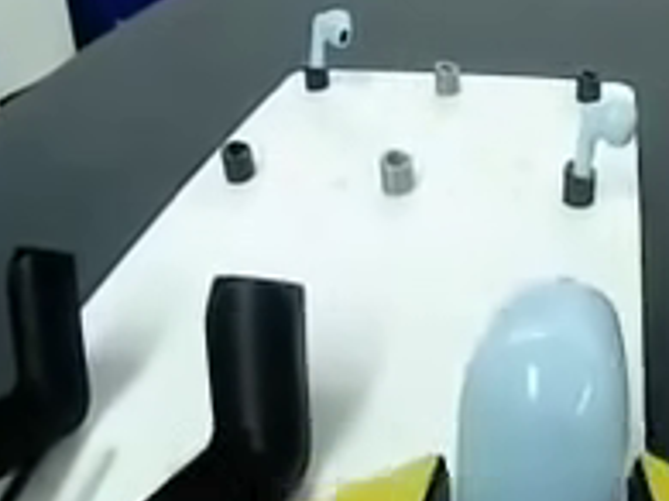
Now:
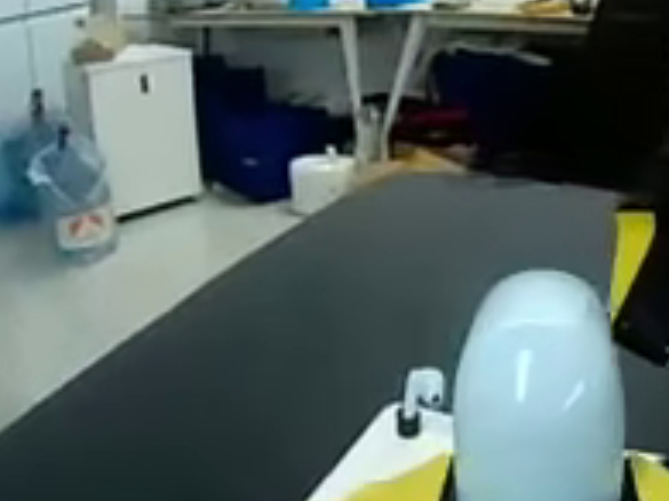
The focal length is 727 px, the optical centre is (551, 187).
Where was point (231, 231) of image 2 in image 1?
hidden
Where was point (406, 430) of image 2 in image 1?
[313, 87]
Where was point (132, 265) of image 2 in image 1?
hidden
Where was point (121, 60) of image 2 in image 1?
out of view
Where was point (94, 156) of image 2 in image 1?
out of view
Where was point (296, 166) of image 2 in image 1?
hidden
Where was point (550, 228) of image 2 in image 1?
out of view
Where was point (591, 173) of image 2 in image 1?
out of view
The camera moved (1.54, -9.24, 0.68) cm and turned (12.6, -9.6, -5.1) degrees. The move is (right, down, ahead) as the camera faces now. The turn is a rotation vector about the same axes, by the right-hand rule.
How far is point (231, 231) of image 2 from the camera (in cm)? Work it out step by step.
Same point in image 1: hidden, so can't triangulate
Depth ≈ 244.2 cm
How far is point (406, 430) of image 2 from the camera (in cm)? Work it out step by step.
Same point in image 1: (313, 87)
Lens distortion: too large to triangulate
Depth ≈ 31.4 cm
